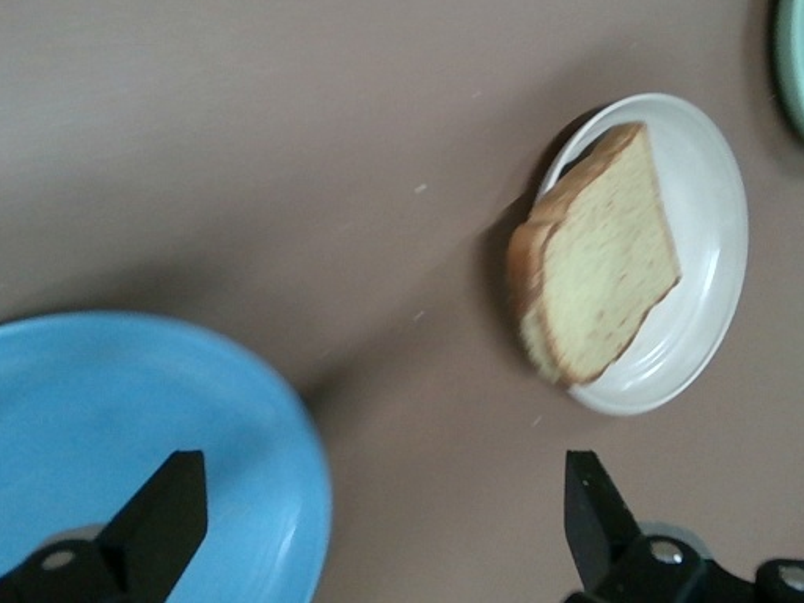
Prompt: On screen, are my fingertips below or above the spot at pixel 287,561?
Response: above

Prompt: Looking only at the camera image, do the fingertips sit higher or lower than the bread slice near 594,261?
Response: lower

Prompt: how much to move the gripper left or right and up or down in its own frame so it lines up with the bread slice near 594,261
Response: right by 10.1 centimeters and up by 3.2 centimeters

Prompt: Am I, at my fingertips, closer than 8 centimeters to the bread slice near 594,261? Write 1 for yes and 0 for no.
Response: 0

